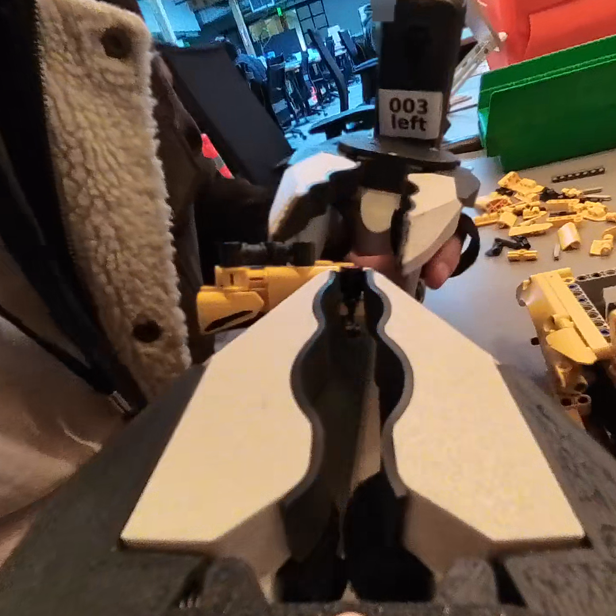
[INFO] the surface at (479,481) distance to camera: 0.068 m
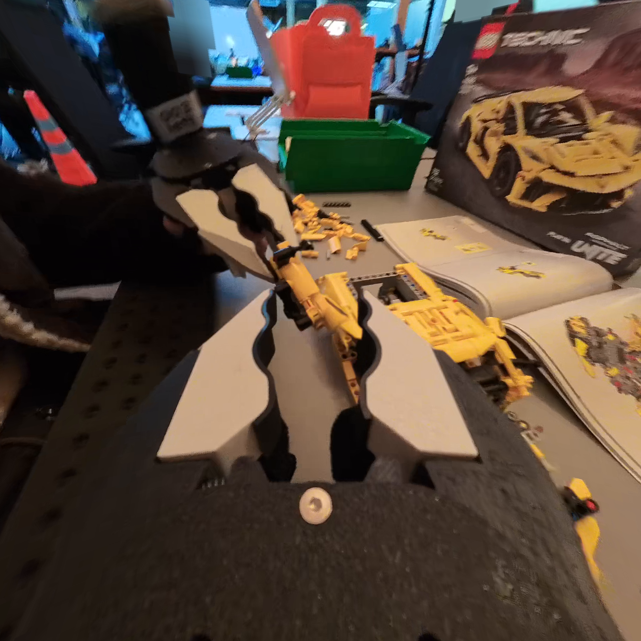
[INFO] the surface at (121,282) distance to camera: 0.309 m
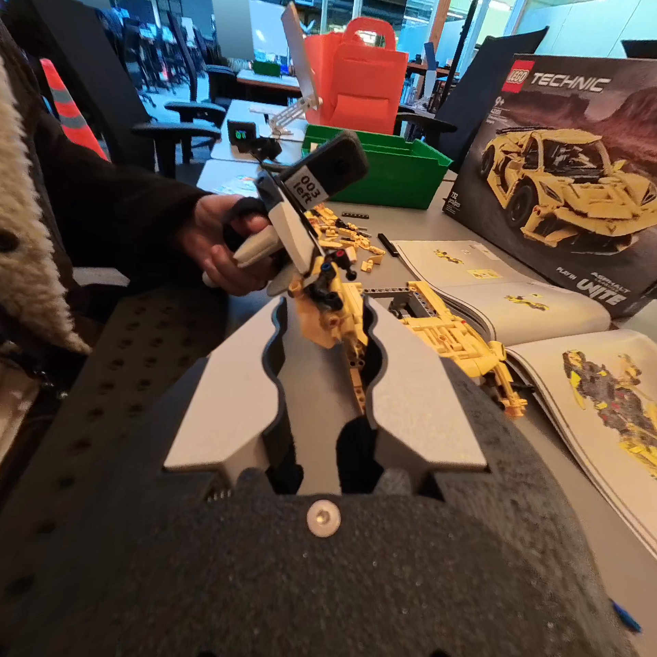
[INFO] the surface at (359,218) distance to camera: 0.542 m
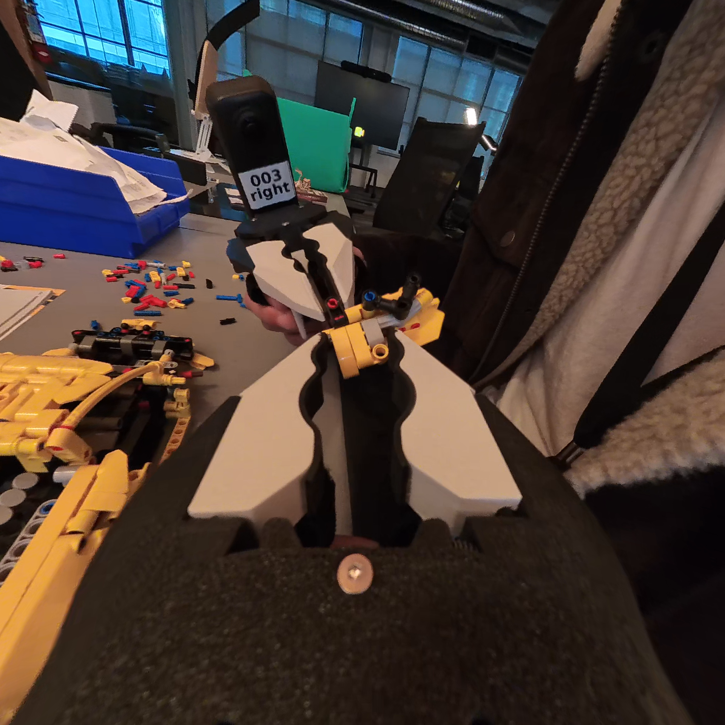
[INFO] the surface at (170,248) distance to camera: 0.474 m
